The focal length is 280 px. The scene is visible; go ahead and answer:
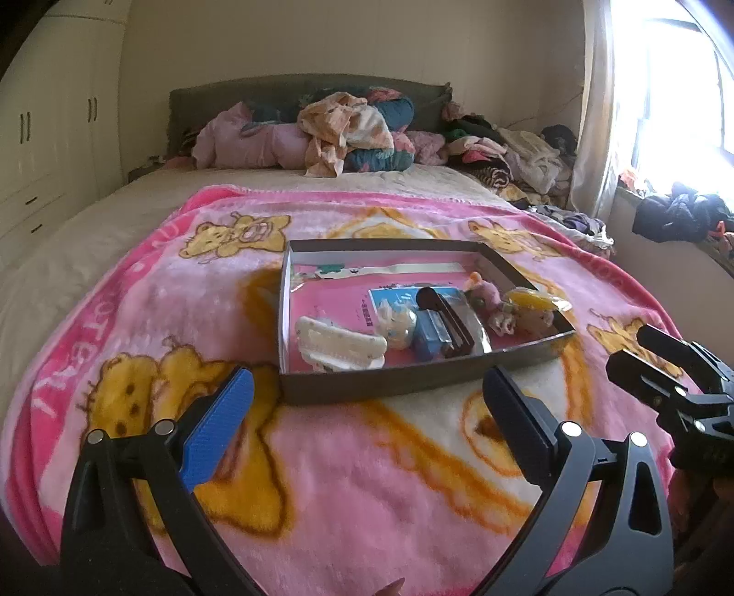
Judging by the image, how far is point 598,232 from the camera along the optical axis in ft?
3.740

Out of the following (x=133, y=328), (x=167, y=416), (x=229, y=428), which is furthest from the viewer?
(x=133, y=328)

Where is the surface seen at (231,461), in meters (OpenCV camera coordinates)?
(-0.092, 0.117, 0.152)

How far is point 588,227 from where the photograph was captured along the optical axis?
116.3cm

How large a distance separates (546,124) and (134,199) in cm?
274.7

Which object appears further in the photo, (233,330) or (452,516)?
(233,330)

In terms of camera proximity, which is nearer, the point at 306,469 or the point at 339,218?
the point at 306,469

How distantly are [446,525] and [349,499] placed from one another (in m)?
0.067

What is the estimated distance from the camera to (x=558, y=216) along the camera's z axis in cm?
130.9

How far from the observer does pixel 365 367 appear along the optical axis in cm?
20.6

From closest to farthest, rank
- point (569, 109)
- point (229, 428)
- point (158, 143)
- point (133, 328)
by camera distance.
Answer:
point (229, 428)
point (133, 328)
point (569, 109)
point (158, 143)

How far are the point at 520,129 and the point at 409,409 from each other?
8.261ft

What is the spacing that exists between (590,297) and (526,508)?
399 mm

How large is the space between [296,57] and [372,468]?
7.924ft

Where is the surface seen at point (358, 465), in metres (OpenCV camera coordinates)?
(-0.005, 0.119, 0.167)

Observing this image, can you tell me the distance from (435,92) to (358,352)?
219.9cm

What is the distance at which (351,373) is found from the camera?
19.1 cm

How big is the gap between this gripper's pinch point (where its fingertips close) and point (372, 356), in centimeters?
8.0

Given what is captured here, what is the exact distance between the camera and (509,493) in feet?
0.479

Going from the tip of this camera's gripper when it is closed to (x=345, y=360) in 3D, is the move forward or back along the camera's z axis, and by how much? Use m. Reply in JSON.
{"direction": "forward", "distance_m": 0.078}

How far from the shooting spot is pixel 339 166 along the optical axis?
1055mm

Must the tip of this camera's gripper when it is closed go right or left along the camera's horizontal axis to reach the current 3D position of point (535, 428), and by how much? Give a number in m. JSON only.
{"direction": "right", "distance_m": 0.051}

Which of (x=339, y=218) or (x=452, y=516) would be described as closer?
(x=452, y=516)

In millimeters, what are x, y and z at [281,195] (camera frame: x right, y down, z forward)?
(-208, -238, 651)

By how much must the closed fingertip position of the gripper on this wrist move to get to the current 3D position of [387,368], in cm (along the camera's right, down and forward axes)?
(1.6, 2.1, 6.6)

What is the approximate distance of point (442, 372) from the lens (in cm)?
21.4

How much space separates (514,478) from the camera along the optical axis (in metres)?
0.155
